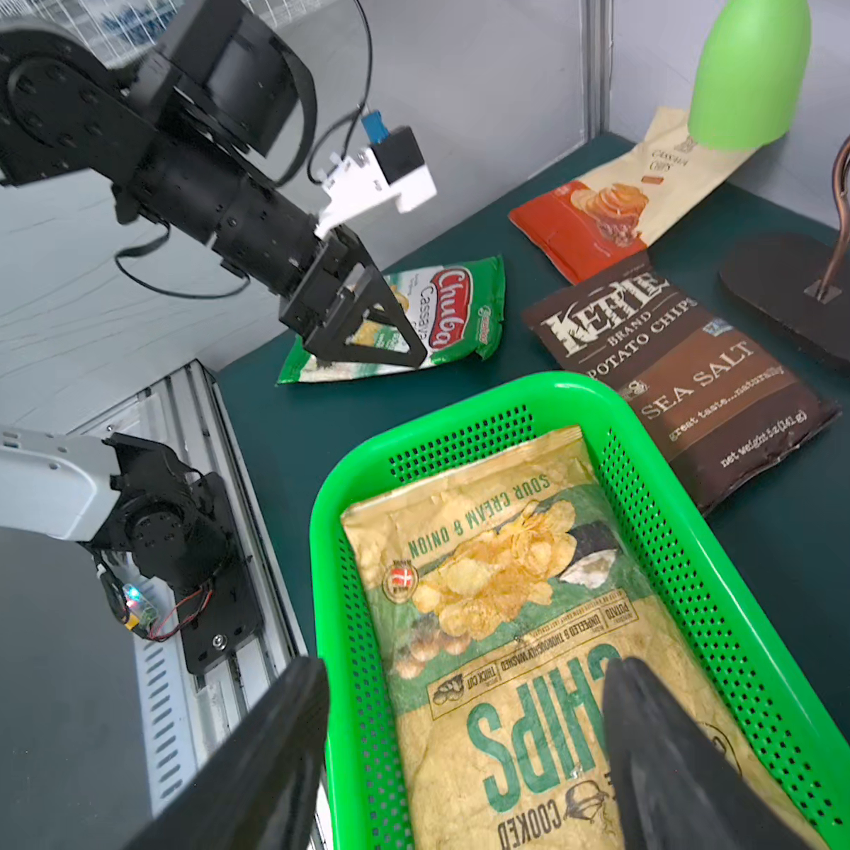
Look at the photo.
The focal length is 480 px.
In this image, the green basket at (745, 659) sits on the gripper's right.
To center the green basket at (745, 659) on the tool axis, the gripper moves 17 cm right and 16 cm down.
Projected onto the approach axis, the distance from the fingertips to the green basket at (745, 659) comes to 13 cm.
